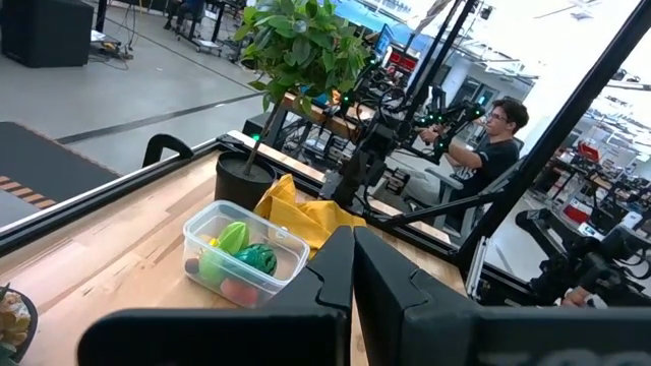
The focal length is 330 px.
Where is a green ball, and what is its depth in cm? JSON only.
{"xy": [256, 254], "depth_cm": 48.8}
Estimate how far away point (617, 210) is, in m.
4.149
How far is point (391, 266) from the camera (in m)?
0.075
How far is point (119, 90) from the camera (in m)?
2.969
